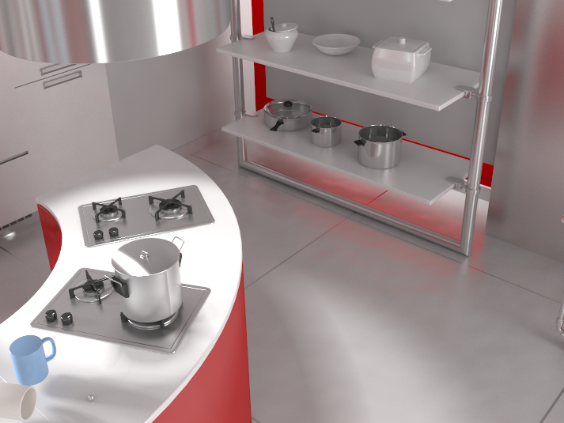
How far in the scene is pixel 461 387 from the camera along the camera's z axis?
3.00 meters

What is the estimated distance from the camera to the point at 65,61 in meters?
1.65

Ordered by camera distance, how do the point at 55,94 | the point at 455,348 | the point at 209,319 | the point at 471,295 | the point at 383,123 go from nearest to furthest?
the point at 209,319 → the point at 455,348 → the point at 471,295 → the point at 55,94 → the point at 383,123

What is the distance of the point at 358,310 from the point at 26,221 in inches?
81.6

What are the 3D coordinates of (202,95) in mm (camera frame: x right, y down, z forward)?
(-556, -816, 4881)

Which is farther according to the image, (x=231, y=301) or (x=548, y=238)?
(x=548, y=238)

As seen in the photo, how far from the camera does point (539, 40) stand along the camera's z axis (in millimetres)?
3335

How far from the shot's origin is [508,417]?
2861 mm

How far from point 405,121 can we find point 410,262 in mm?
871

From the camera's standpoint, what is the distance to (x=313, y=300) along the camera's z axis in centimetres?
352

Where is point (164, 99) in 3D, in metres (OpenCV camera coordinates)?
(-0.78, -0.75, 4.62)

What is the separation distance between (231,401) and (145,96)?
274 cm

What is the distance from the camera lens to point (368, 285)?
3.61 m

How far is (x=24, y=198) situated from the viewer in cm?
404

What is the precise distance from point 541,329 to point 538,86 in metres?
1.16

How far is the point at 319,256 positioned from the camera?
3844 millimetres

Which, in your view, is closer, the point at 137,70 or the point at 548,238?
the point at 548,238

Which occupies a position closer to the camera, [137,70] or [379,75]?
[379,75]

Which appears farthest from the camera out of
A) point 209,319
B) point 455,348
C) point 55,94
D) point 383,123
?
point 383,123

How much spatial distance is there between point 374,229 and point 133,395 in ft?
8.15

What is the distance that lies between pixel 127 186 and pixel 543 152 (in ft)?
6.91

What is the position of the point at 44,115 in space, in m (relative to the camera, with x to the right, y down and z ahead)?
(-1.36, -0.55, 3.96)

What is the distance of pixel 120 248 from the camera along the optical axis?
1992 millimetres
